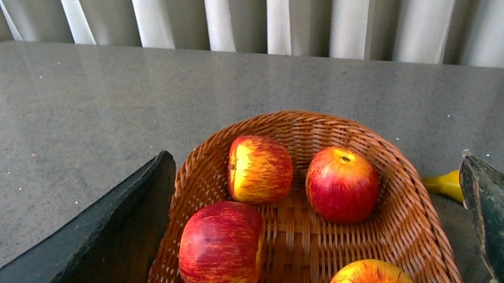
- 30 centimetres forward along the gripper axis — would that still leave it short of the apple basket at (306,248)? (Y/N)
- N
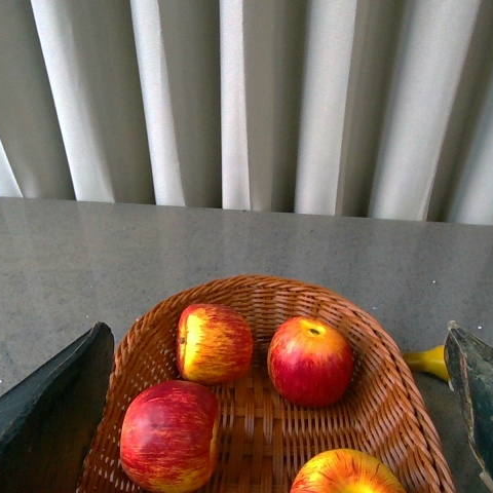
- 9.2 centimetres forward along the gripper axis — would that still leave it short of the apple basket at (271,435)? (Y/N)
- Y
